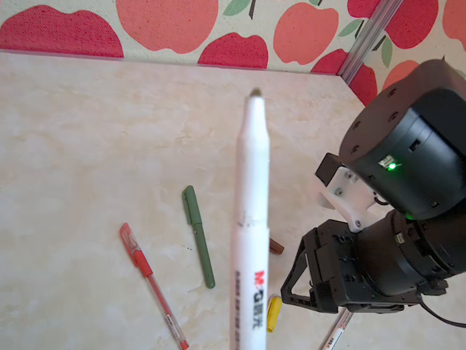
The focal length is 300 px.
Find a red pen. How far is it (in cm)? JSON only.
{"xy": [132, 247], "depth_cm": 34.6}
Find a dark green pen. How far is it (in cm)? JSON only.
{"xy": [189, 199], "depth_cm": 40.5}
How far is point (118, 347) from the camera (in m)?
0.292
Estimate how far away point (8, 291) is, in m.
0.284
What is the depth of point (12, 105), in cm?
39.7
